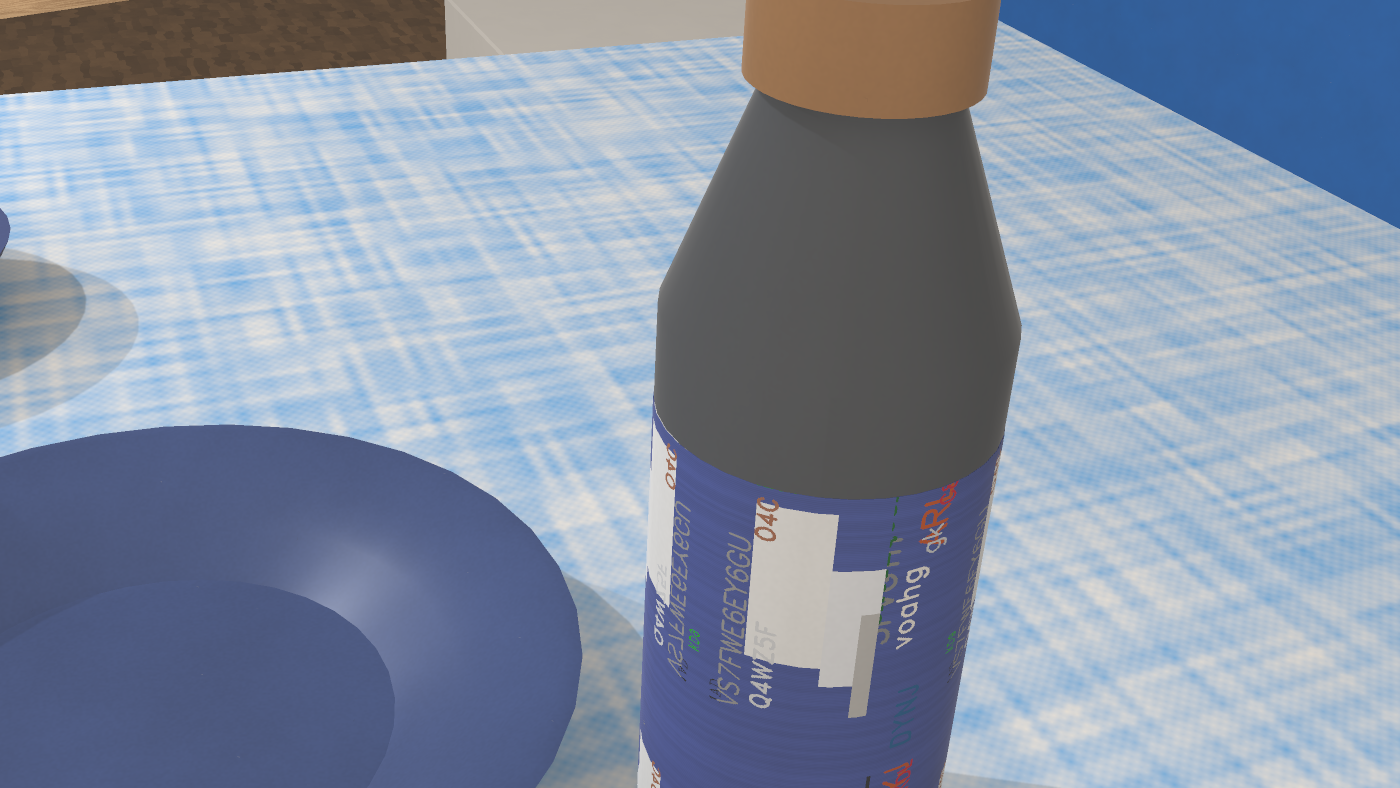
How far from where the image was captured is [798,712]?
0.669 feet

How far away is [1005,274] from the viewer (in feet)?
0.626

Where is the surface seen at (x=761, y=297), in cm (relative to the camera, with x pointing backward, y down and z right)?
(-18.0, -1.2, 0.7)

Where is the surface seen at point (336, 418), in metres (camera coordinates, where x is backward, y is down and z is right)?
(-0.361, 0.006, -0.087)

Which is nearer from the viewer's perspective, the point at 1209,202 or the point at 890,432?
the point at 890,432

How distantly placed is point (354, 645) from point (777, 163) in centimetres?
14.9

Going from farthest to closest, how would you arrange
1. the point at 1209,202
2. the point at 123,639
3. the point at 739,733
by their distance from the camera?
the point at 1209,202
the point at 123,639
the point at 739,733

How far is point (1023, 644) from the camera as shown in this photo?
0.987ft

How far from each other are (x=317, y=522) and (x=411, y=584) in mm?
28

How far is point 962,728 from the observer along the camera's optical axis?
0.915 ft

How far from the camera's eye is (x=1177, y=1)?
2.455 m

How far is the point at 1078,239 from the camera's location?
1.559 ft

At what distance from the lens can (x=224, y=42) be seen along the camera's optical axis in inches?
138.90

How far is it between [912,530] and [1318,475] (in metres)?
0.209

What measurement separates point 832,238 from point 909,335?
0.049 ft

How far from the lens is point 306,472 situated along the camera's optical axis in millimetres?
312

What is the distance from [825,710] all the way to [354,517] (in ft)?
0.440

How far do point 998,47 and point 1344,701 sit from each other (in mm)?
412

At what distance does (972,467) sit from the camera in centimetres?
19.3

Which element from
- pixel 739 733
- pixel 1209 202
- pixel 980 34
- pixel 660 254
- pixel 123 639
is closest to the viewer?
pixel 980 34

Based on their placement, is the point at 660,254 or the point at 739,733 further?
the point at 660,254

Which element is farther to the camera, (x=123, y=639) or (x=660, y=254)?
(x=660, y=254)

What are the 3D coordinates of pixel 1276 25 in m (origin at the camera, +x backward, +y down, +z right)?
(-2.338, -0.570, 0.892)
